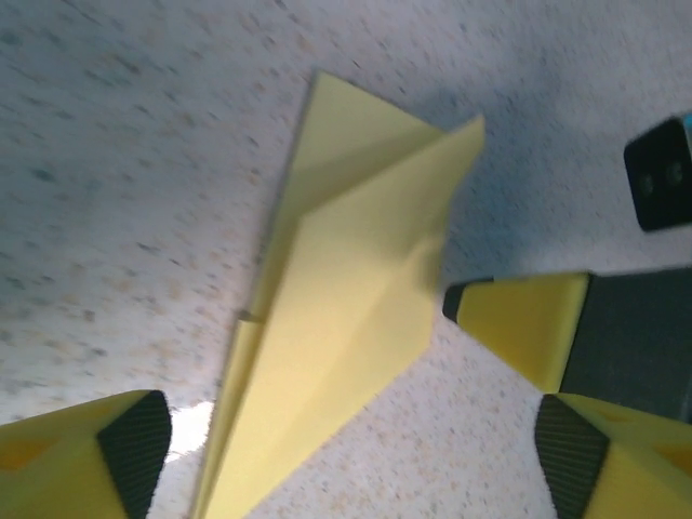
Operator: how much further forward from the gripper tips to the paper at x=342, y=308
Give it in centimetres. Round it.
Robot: 8
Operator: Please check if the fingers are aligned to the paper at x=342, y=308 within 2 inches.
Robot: Yes
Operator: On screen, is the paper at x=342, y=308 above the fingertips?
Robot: Yes
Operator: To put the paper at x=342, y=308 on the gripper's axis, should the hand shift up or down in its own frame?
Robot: down
